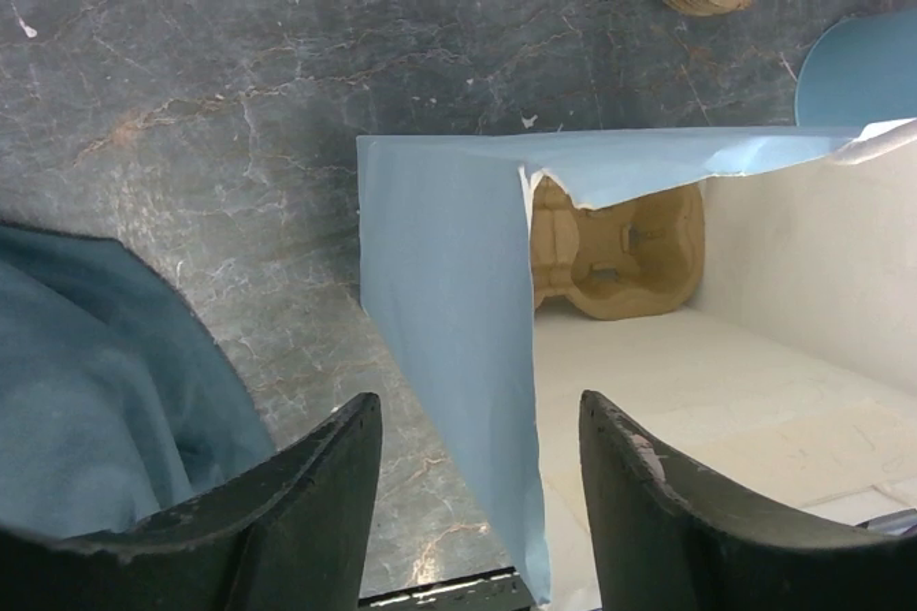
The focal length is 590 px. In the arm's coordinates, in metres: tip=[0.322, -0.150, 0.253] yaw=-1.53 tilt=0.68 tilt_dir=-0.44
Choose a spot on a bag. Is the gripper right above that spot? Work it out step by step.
Bag: at (845, 375)
Going straight down, the gripper lands at: (478, 403)
Error right in the picture: about 0.193 m
Error up in the picture: about -0.037 m (measured in the arm's xy plane; from this camera angle, the point appears above the landing spot)
Picture right, in the arm's axes = (cos(yaw), sin(yaw)) = (cos(-1.53), sin(-1.53)) = (0.041, -0.999)
Picture up, in the arm's axes = (-sin(yaw), cos(yaw)) = (0.999, 0.041)
Move = error right * picture right + error up * picture up = 0.193 * (0.041, -0.999) + (-0.037) * (0.999, 0.041) = (-0.029, -0.194) m
Target = tip + move = (0.322, -0.150) + (-0.029, -0.194) = (0.293, -0.344) m
Length of the move = sqrt((-0.029)^2 + (-0.194)^2) = 0.196 m
Lined up (within 0.02 m)? 0.196 >= 0.02, so no
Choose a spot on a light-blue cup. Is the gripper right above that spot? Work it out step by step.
Light-blue cup: at (893, 64)
Going straight down, the gripper lands at: (478, 403)
Error right in the picture: about 0.354 m
Error up in the picture: about 0.116 m
Picture right, in the arm's axes = (cos(yaw), sin(yaw)) = (cos(-1.53), sin(-1.53)) = (0.041, -0.999)
Picture up, in the arm's axes = (-sin(yaw), cos(yaw)) = (0.999, 0.041)
Move = error right * picture right + error up * picture up = 0.354 * (0.041, -0.999) + 0.116 * (0.999, 0.041) = (0.130, -0.349) m
Target = tip + move = (0.322, -0.150) + (0.130, -0.349) = (0.452, -0.499) m
Length of the move = sqrt(0.130^2 + (-0.349)^2) = 0.372 m
Lined up (within 0.02 m)? 0.372 >= 0.02, so no
